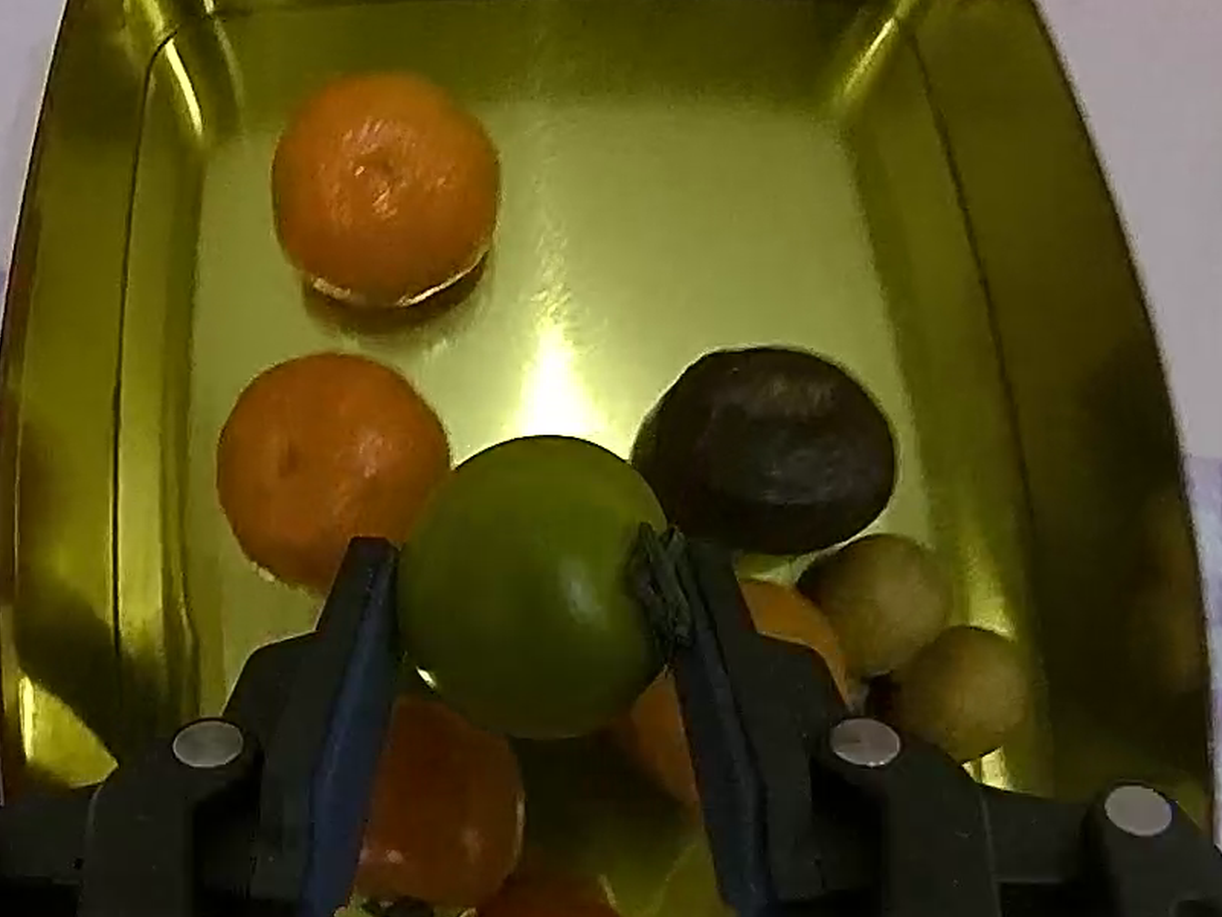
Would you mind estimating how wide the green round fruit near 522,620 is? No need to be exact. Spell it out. three centimetres
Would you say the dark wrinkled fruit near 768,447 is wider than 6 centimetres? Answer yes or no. no
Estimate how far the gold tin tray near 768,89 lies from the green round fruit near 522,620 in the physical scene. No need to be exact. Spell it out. fourteen centimetres
